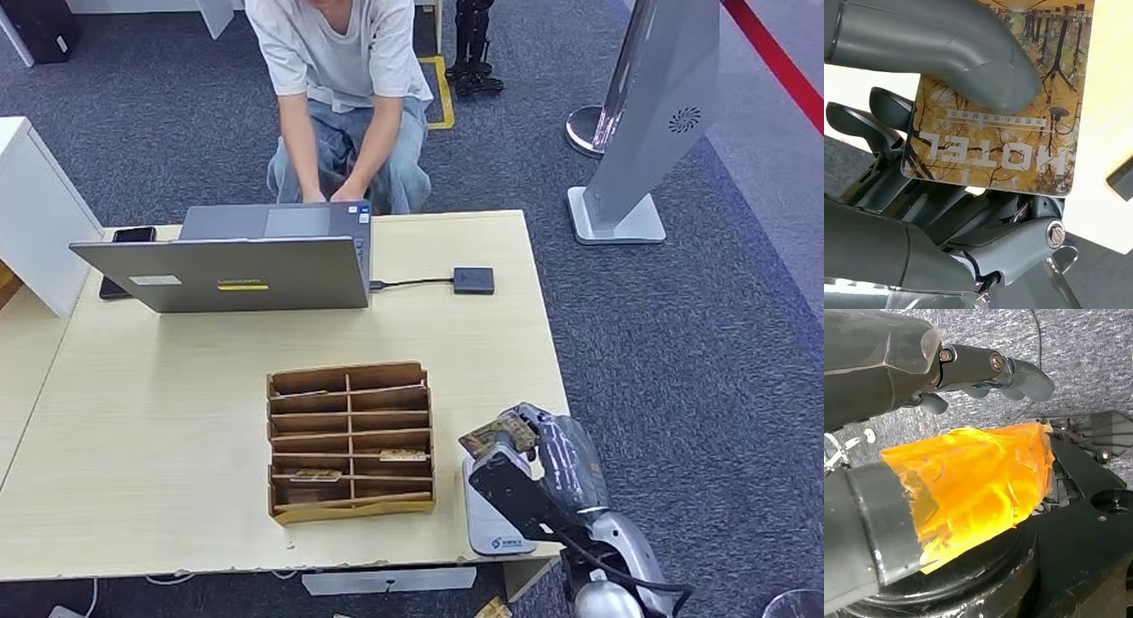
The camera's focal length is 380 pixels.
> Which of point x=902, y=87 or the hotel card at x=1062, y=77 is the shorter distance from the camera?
The hotel card at x=1062, y=77.
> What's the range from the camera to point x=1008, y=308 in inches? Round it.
55 inches.
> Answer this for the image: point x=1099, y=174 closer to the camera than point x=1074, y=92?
No.
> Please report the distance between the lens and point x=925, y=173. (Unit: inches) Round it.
5 inches.
